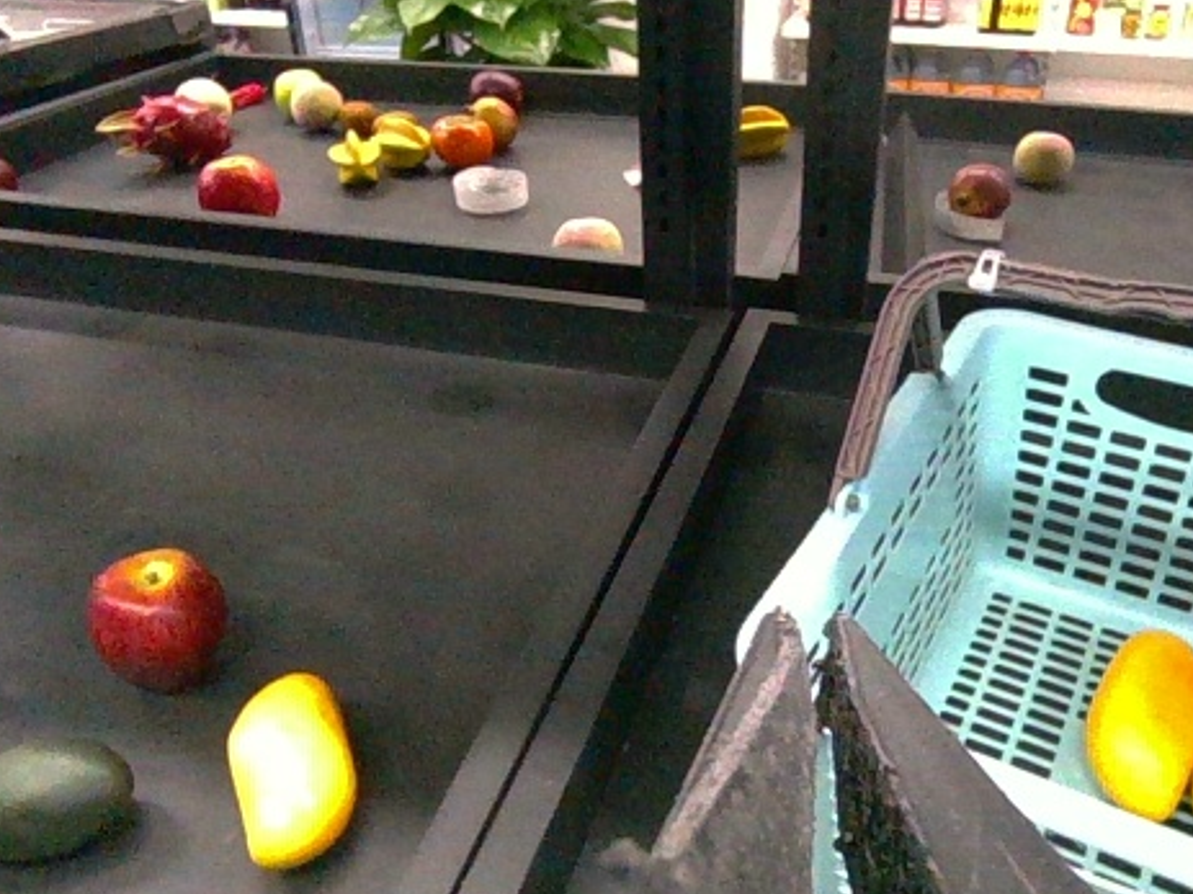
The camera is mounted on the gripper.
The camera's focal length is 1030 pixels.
In the actual world, the red apple at pixel [155, 617] is how far from the dark green fruit at pixel [34, 799]?
A: 6.0 centimeters
B: 40.8 centimeters
C: 11.4 centimeters
D: 21.6 centimeters
C
Hey, how wide's the red apple at pixel [155, 617]?
A: 0.8 centimeters
B: 1.8 centimeters
C: 8.0 centimeters
D: 3.7 centimeters
C
